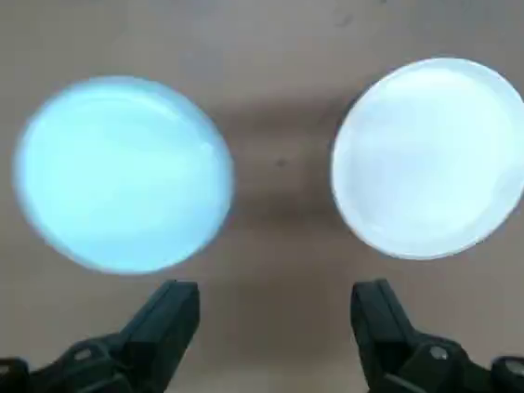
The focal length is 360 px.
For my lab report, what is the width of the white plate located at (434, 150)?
7.4 inches
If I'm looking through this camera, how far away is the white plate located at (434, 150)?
13.3 inches
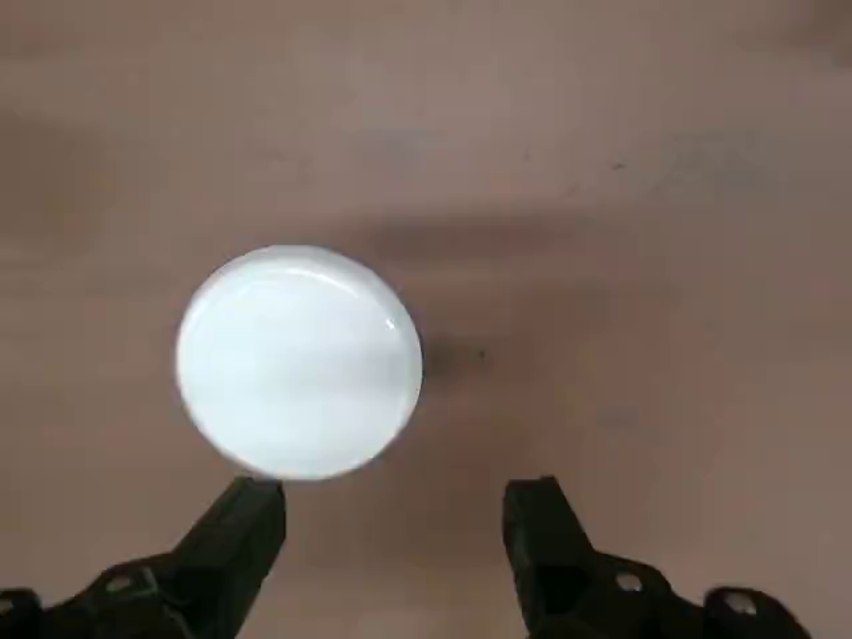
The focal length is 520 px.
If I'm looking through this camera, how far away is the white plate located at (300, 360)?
14.3 inches
